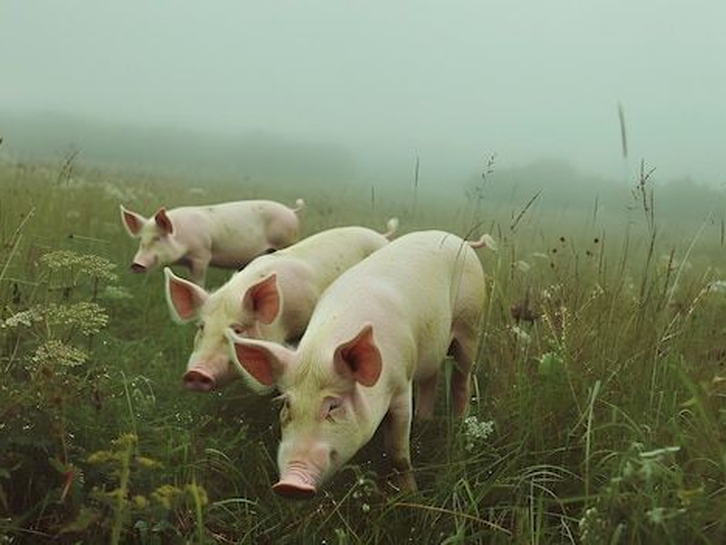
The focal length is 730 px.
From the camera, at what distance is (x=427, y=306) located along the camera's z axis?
10.6 ft

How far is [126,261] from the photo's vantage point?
260 inches

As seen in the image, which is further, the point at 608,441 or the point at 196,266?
the point at 196,266

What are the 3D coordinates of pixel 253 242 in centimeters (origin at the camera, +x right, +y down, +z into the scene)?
(-101, -27, 672)

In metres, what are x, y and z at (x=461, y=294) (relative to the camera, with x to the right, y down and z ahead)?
(0.49, 0.11, 3.66)

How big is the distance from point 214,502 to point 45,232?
414cm

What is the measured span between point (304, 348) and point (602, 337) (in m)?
1.30

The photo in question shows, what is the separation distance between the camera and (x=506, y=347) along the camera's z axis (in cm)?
335

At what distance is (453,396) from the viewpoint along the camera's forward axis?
375 centimetres

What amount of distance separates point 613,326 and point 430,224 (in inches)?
163

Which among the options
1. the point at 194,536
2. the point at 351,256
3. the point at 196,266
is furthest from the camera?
the point at 196,266

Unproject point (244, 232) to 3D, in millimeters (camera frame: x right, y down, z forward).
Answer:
(-1078, -366, 6644)

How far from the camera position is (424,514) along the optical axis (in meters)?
2.46

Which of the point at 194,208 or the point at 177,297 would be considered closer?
the point at 177,297

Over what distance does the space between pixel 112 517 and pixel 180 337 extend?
8.54 ft

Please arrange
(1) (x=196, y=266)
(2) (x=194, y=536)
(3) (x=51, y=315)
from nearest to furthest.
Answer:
(2) (x=194, y=536) → (3) (x=51, y=315) → (1) (x=196, y=266)

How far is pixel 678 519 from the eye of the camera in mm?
1844

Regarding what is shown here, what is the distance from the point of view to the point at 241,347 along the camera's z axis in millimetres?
2496

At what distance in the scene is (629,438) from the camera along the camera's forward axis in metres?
2.50

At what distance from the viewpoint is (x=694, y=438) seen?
7.36 ft

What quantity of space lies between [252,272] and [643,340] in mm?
2024

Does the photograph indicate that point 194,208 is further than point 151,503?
Yes

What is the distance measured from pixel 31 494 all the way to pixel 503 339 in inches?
82.7
